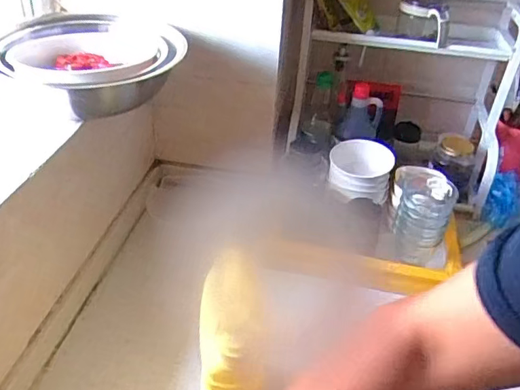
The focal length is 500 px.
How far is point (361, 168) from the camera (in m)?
0.866
